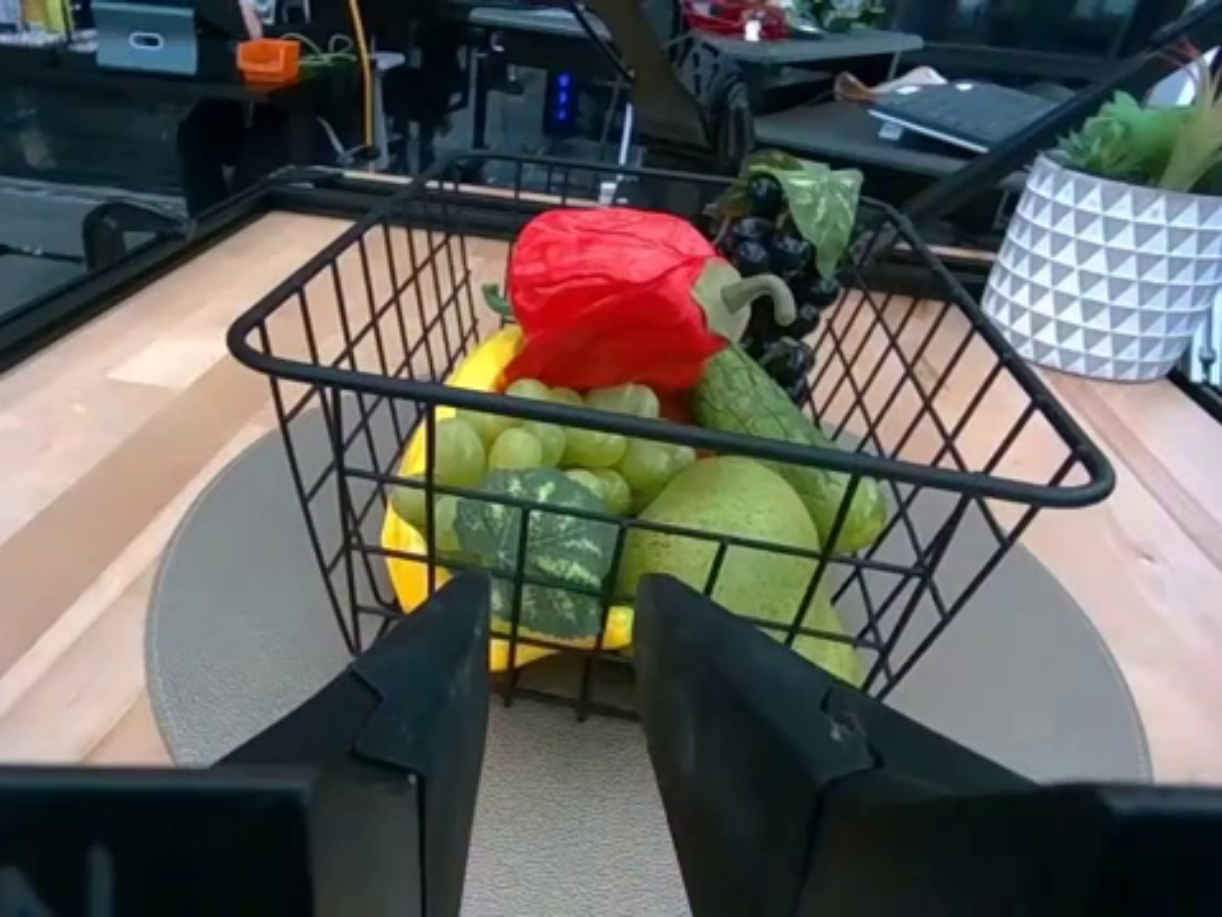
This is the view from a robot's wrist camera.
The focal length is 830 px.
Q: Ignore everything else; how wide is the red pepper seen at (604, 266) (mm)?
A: 70 millimeters
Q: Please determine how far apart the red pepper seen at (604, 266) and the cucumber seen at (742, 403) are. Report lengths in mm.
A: 78 millimeters
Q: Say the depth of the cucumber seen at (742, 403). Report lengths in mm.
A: 324 millimeters
